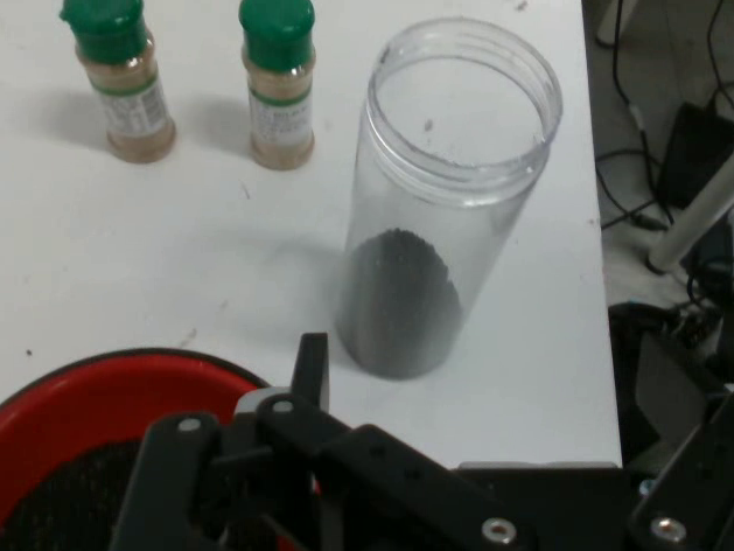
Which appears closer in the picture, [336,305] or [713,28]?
[336,305]

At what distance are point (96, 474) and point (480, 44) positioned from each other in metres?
0.232

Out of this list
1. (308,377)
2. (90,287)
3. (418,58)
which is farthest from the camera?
(90,287)

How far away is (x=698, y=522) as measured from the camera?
3.82 inches

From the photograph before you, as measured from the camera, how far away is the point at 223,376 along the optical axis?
29.3cm

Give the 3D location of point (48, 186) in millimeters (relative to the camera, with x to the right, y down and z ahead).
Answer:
(-177, -50, 397)

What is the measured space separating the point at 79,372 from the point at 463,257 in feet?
0.526

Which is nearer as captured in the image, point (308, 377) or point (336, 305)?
point (308, 377)

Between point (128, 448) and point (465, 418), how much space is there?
159 mm

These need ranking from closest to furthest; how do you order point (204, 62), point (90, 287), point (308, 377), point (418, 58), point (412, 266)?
point (308, 377), point (418, 58), point (412, 266), point (90, 287), point (204, 62)

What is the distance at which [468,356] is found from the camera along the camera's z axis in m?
0.370

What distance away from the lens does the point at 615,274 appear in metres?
1.030

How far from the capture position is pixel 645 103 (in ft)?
3.868

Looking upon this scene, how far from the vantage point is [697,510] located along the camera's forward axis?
0.100 metres

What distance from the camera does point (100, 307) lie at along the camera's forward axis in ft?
1.199

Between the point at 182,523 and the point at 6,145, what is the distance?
37.1 cm

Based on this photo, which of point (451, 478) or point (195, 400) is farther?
point (195, 400)

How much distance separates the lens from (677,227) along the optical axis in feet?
3.144

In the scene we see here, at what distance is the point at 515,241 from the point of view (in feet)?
1.333

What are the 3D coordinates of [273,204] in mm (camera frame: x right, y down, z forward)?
(-53, -41, 404)

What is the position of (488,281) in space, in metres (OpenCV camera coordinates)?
(0.067, 0.004, 0.392)

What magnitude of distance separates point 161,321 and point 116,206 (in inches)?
3.02

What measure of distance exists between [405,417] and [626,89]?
101.1cm
